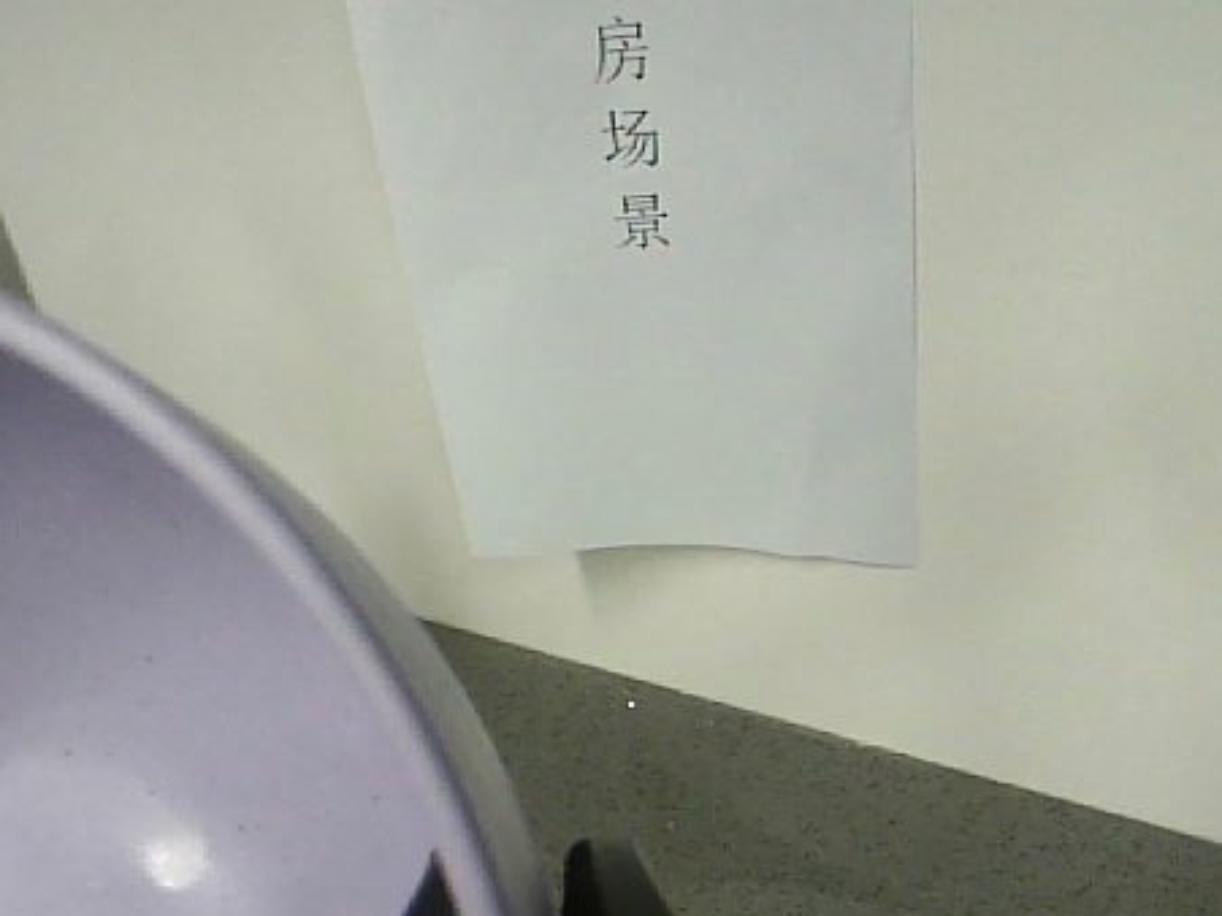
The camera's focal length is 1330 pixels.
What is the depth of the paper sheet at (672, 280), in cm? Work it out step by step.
Actual size ≈ 20.1 cm
Endpoints: (413, 280), (911, 280)
Size in pixels = 911 - 413 = 498 px
Depth = focal length · actual size / size in pixels = 1330 · 20.1 / 498 = 53.7 cm
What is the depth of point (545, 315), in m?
0.56
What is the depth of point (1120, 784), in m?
0.58
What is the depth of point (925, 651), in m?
0.60
